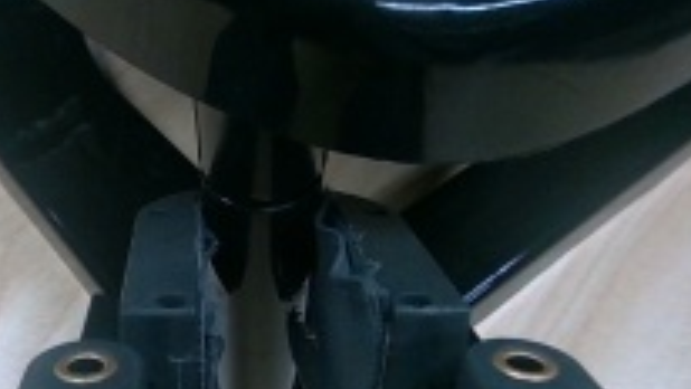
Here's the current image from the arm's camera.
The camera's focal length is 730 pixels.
Question: Compared with the spot at pixel (343,253), is the spot at pixel (189,18) farther from the camera?
Answer: No

Question: depth from camera for the spot at pixel (461,387)
Answer: Approx. 8.0 cm

Question: Can you estimate how far the spot at pixel (343,253) is from the spot at pixel (189,18)?
Answer: Approx. 3.9 cm

Question: Tell me the distance between the spot at pixel (199,380) and the spot at pixel (461,387).
Answer: Approx. 2.9 cm

Question: For this image, is the spot at pixel (179,283) less than 18 cm away from the camera?
Answer: Yes

Question: Estimate the distance that separates the spot at pixel (169,353) and the spot at pixel (179,283).
Answer: Approx. 0.9 cm

